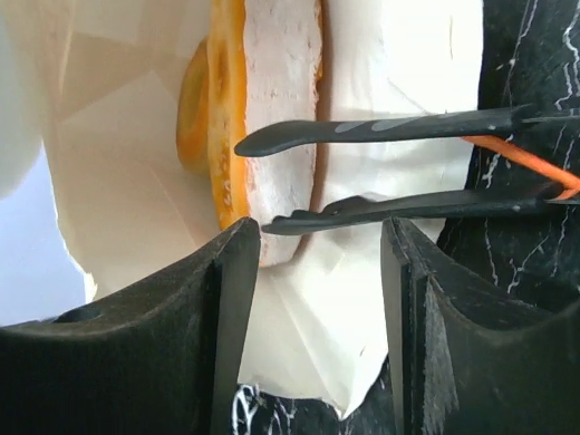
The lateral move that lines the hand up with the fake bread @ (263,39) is 2.8 centimeters left.
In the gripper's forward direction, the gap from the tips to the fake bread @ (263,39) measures 11.2 centimeters.
